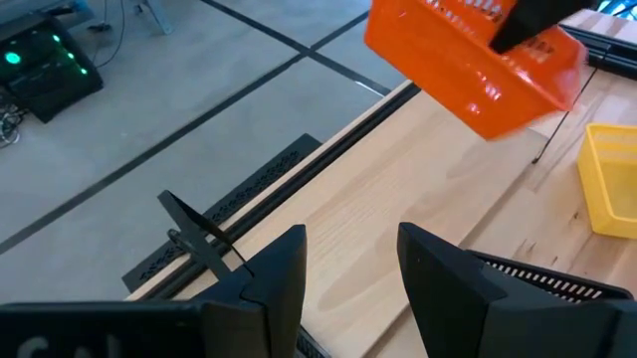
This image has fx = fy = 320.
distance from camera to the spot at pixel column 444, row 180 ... 0.4 m
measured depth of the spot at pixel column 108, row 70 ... 2.4 m
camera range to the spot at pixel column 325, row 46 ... 2.3 m
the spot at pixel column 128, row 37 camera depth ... 2.7 m
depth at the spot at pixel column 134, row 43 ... 2.6 m
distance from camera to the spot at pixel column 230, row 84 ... 2.1 m
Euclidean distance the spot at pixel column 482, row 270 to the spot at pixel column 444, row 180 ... 0.4 m
